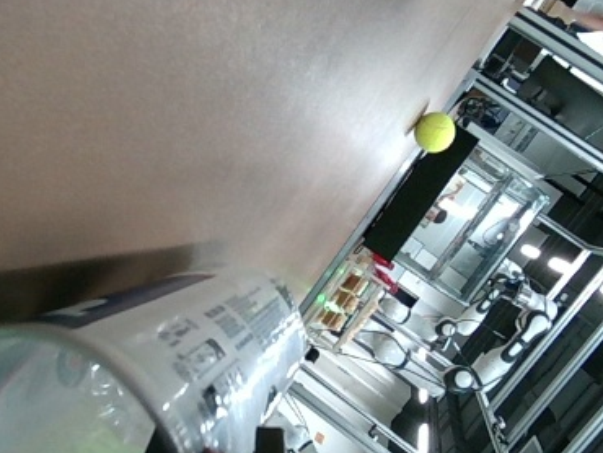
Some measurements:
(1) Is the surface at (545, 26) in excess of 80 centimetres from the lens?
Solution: yes
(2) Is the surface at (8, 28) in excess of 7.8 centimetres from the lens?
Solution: yes
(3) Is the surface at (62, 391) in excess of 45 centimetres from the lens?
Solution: no
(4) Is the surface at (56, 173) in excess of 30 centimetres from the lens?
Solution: no
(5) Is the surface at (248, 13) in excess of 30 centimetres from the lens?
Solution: no
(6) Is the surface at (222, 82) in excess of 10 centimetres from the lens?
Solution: yes
